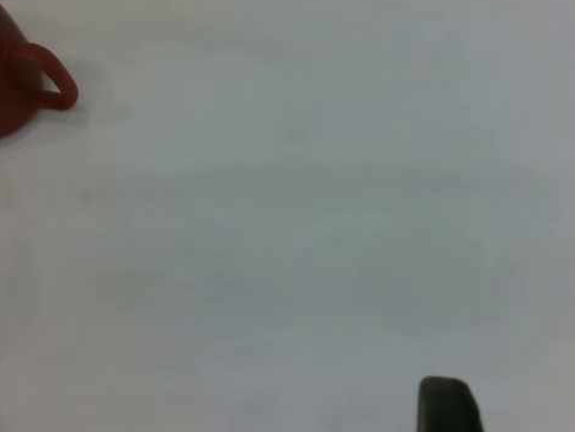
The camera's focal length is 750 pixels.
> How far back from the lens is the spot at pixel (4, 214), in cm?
55.2 centimeters
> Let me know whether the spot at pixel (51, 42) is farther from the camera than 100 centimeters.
no
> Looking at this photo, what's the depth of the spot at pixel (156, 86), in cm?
61.1 centimeters
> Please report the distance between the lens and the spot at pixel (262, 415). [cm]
47.2 centimeters
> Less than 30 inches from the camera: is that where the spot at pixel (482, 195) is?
yes
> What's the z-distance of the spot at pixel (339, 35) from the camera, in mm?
636 millimeters
